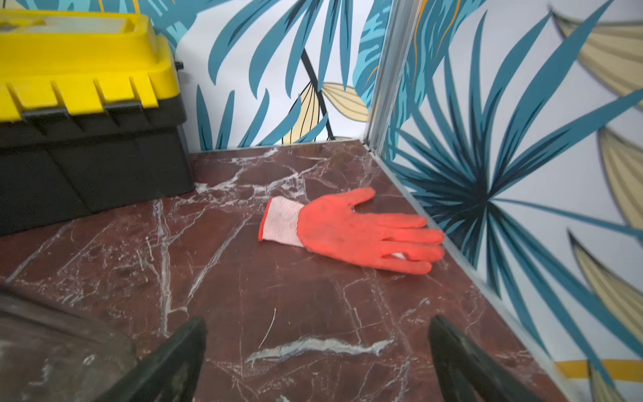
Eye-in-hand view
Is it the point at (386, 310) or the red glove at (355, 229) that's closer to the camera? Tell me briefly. I'd say the point at (386, 310).
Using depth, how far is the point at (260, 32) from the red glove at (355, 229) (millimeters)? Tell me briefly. I get 327mm.
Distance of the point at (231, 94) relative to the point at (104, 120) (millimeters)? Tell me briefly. Approximately 220mm.
